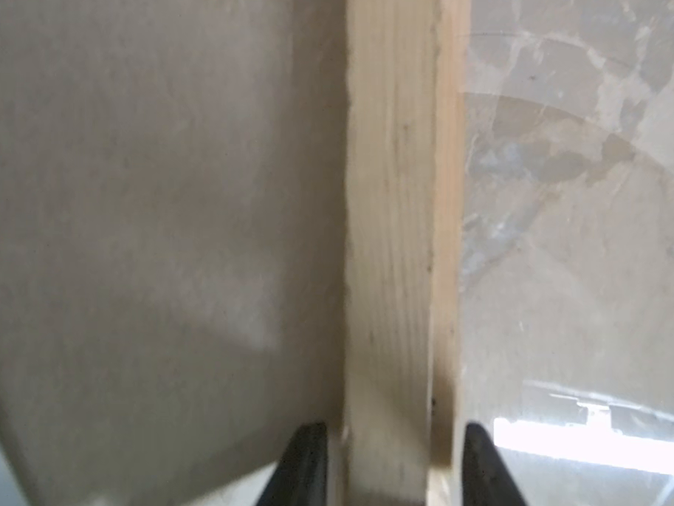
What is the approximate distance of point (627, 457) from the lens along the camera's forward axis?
14.5 cm

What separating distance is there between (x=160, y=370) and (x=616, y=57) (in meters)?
0.115

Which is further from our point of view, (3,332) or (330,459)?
(330,459)

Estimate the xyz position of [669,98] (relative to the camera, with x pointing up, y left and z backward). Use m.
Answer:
(0.037, -0.085, -0.114)

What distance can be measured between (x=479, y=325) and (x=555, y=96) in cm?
5.2

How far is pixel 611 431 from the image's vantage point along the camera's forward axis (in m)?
0.139

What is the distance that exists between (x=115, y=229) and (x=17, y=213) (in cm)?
1.3

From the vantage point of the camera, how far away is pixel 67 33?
75 millimetres

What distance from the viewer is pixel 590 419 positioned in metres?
0.135

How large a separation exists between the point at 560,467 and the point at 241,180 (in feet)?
0.366

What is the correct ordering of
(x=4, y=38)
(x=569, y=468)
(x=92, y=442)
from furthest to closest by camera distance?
1. (x=569, y=468)
2. (x=92, y=442)
3. (x=4, y=38)

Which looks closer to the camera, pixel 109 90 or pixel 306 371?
pixel 109 90

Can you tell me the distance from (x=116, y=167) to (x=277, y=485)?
53mm

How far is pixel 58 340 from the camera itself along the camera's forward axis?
89mm

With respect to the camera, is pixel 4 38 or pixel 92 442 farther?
pixel 92 442

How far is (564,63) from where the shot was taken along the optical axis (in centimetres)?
10.2

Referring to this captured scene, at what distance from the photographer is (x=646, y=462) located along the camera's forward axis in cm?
14.8

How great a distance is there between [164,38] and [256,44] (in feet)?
0.047

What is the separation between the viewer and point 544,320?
0.396ft

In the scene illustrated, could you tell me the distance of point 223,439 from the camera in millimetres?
103

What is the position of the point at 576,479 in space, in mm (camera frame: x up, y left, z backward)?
(-57, -66, -140)

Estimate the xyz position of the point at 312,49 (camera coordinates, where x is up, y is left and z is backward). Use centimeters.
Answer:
(3.4, 0.4, -8.6)

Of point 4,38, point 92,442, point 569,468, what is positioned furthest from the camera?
point 569,468
